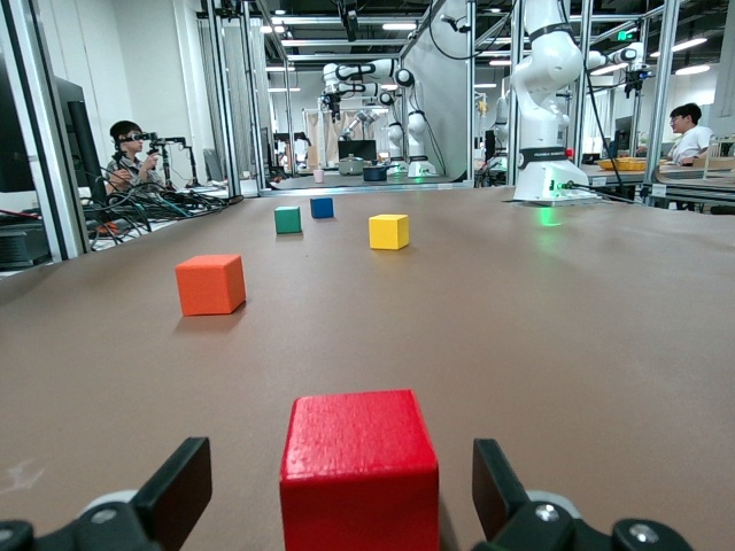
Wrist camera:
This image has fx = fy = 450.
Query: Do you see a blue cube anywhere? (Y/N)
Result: Y.
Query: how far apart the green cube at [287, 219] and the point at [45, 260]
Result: About 42.2 cm.
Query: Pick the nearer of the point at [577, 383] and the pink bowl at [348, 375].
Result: No pink bowl in this image.
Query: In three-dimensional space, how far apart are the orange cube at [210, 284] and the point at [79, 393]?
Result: About 15.6 cm.
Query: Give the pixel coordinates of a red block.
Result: [360, 468]
